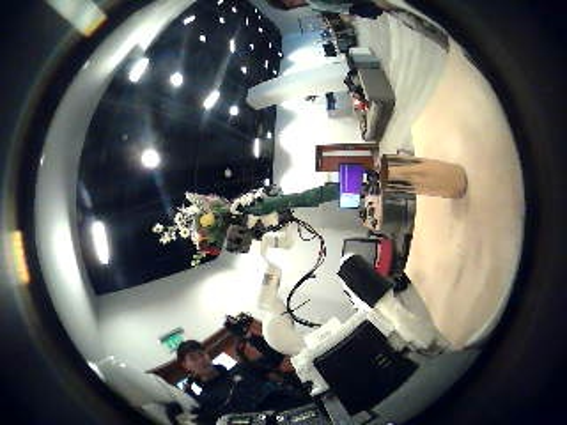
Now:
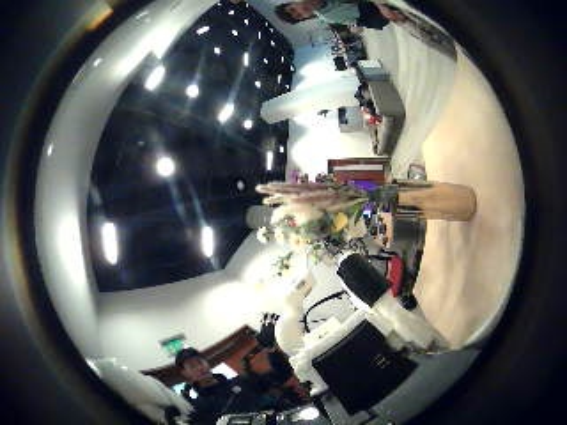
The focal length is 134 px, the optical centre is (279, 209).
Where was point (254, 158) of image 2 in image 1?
[241, 145]
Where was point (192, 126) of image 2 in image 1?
[176, 115]
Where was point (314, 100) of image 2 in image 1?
[302, 85]
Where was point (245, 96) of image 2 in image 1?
[231, 82]
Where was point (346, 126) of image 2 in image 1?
[334, 112]
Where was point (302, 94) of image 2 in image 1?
[289, 80]
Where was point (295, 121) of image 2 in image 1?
[282, 107]
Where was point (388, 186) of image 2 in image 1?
moved
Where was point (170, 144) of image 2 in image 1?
[155, 135]
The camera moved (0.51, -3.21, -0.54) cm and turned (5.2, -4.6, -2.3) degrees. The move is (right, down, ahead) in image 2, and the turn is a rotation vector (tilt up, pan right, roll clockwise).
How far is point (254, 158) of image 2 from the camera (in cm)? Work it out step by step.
Match in image 1: (241, 145)
Lens distortion: small
Without the rotation = (241, 145) rotated by (-5.2, 4.6, 2.3) degrees = (256, 159)
Parallax in x = 256 - 254 = 2 px, too small to triangulate
Estimated depth ≈ 369.4 cm
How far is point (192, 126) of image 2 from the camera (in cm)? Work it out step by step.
Match in image 1: (176, 115)
Lens distortion: too large to triangulate
Estimated depth ≈ 213.7 cm
